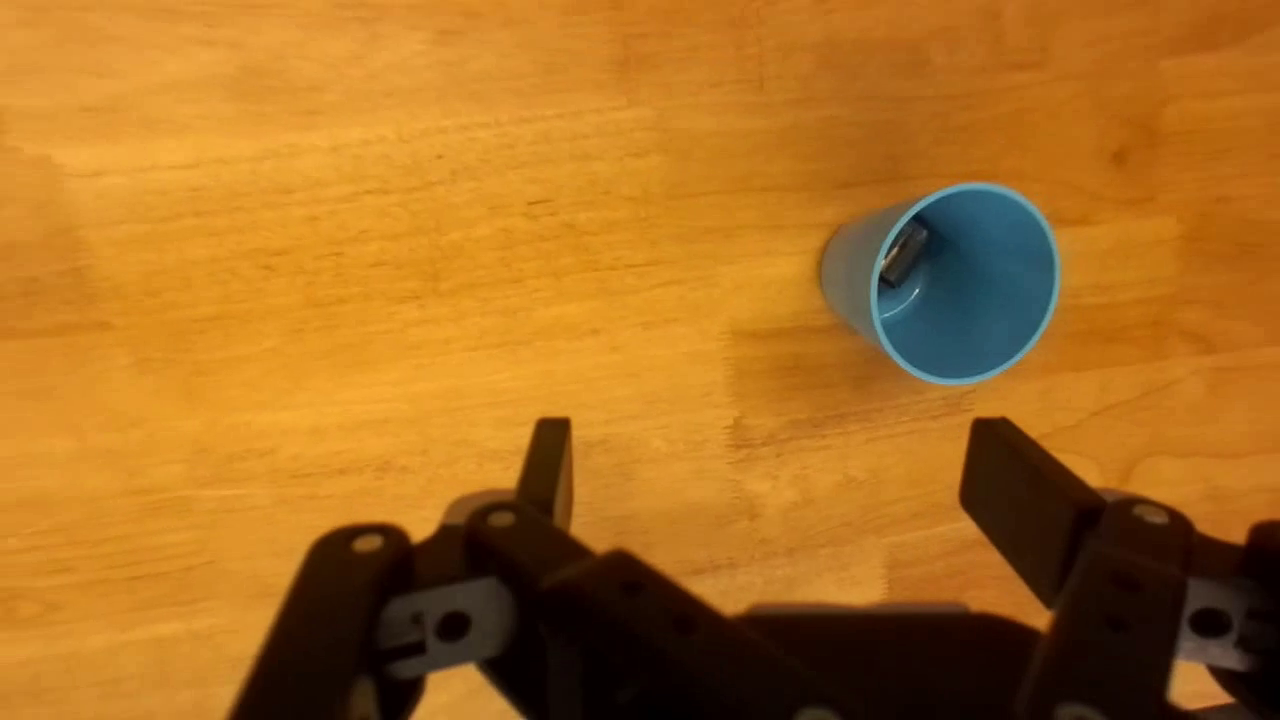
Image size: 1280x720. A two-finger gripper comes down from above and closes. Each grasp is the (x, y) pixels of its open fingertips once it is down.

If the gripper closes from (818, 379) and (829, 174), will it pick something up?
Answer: No

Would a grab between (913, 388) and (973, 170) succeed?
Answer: Yes

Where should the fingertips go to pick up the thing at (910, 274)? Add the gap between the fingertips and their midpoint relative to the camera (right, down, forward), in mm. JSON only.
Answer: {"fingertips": [[908, 389], [966, 166]], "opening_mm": 90, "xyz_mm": [117, -33, 293]}

